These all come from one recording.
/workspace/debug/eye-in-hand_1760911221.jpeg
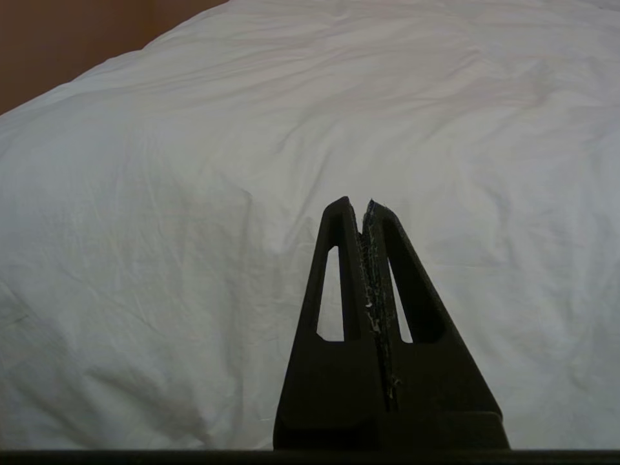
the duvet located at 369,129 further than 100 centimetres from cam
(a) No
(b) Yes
(a)

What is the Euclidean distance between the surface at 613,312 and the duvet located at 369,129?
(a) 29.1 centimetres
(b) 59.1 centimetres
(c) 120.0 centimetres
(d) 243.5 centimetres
(a)

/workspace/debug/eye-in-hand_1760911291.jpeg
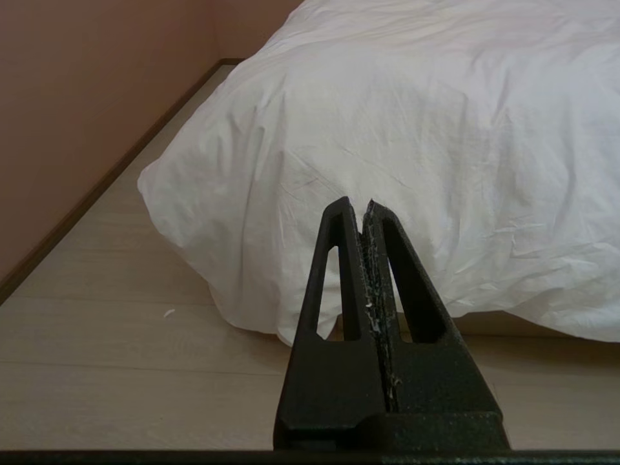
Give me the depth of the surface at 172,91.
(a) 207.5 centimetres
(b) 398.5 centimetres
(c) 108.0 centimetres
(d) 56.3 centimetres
(a)

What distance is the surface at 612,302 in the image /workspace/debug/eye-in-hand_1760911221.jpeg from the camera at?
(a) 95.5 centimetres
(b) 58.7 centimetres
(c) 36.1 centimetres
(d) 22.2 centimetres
(c)

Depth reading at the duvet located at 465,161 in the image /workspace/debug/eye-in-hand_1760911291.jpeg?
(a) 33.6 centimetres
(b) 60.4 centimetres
(b)

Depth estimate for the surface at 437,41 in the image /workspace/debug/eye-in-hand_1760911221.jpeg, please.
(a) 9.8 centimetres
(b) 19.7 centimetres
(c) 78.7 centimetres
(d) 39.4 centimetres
(c)

